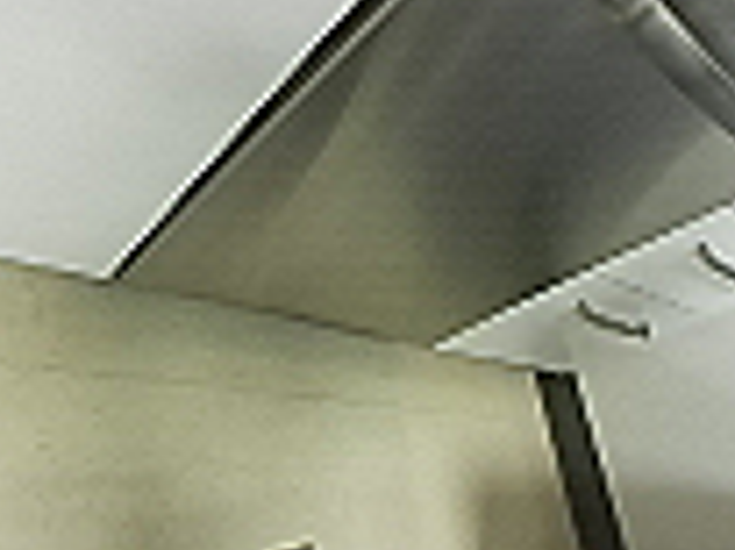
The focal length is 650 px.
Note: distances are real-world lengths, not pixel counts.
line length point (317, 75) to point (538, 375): 1.241 metres
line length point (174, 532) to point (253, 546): 0.122 metres
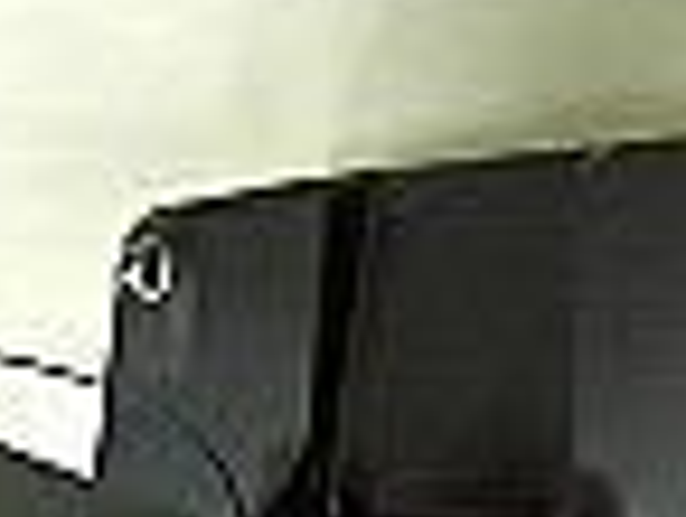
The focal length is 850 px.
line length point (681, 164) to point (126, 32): 0.917 metres
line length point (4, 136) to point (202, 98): 0.436 metres
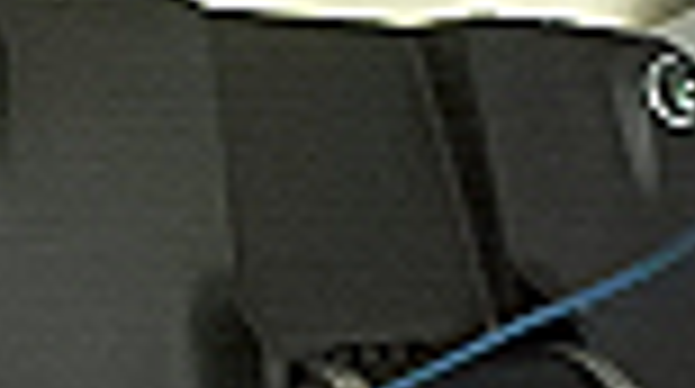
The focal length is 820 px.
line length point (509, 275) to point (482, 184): 0.064 metres
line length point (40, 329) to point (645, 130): 0.463 metres
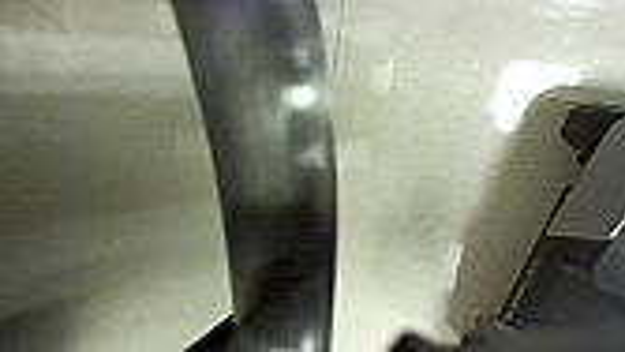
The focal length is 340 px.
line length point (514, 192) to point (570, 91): 0.223 metres
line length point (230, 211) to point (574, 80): 0.764 metres
